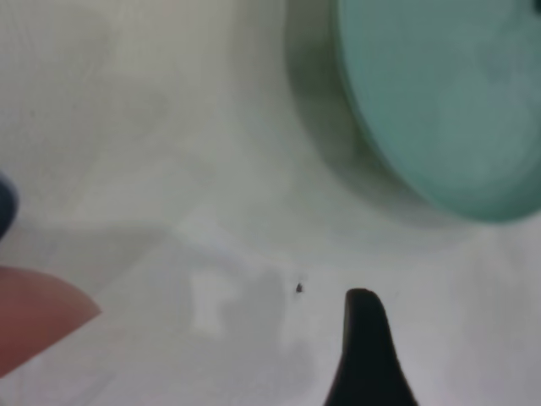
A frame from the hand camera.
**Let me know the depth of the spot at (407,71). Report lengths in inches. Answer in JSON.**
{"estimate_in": 11.4}

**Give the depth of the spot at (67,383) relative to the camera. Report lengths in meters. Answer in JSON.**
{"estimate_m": 0.225}

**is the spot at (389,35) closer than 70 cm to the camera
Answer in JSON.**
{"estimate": true}

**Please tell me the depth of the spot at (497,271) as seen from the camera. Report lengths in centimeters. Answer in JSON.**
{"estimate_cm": 32.1}

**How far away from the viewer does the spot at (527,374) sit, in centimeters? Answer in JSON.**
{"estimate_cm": 32.2}

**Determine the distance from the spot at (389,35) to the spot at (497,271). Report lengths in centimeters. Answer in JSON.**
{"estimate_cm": 15.7}

